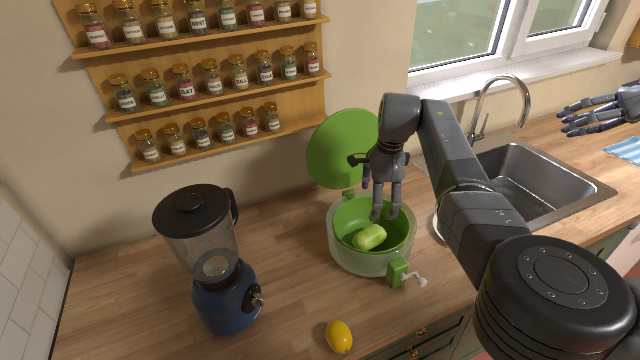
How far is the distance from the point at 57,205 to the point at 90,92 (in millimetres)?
359

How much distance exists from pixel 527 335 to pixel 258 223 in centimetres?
90.6

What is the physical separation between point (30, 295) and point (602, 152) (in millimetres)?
2008

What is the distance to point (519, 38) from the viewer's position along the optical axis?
131.1 centimetres

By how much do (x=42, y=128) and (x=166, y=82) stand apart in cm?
31.3

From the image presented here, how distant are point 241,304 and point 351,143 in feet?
1.680

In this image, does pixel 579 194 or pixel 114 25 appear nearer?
pixel 114 25

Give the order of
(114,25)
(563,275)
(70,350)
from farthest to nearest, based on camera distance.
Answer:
(70,350) > (114,25) > (563,275)

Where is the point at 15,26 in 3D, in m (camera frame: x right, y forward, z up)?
(-0.632, 0.648, 0.319)

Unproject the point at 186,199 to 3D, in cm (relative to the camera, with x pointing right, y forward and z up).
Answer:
(-26.0, 60.7, -3.8)

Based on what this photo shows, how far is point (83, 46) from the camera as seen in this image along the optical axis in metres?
0.704

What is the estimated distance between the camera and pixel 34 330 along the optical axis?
0.745 metres

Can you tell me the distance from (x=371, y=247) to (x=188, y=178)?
613mm

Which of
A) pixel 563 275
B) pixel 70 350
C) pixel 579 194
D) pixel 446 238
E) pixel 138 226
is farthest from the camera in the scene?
pixel 579 194

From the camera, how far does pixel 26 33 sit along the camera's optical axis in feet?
2.167

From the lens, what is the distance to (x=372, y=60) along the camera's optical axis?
1.023 metres

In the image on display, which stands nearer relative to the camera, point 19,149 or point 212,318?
point 212,318

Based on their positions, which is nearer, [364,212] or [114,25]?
[114,25]

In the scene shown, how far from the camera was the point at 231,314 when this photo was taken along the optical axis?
0.725m

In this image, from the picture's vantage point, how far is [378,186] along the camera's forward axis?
719mm

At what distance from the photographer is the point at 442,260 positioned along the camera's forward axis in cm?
92.2

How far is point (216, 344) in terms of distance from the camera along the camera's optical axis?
2.500ft

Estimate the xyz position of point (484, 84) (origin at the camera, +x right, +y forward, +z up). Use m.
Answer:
(0.621, 1.178, 0.361)
